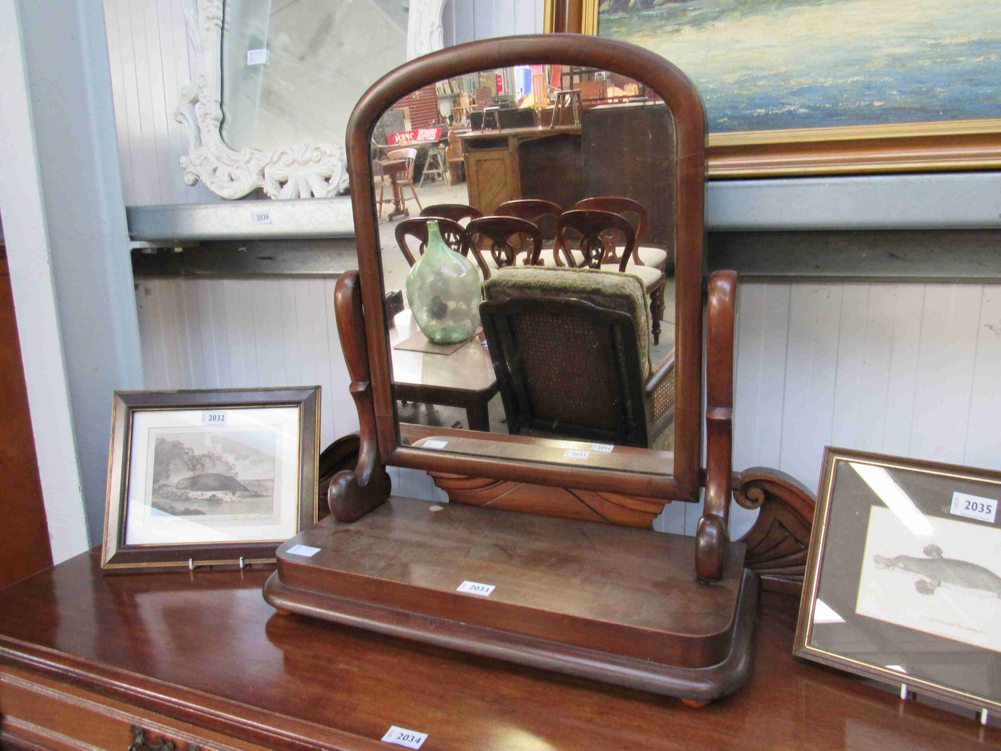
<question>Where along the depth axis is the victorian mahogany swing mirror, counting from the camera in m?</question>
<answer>I'd say 1.25 meters.</answer>
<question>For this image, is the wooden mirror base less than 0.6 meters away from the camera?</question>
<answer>No.</answer>
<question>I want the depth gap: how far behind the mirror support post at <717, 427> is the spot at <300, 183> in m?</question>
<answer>Around 0.39 meters, I think.</answer>
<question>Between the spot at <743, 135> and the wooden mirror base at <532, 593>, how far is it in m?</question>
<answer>It comes to 0.62 meters.</answer>
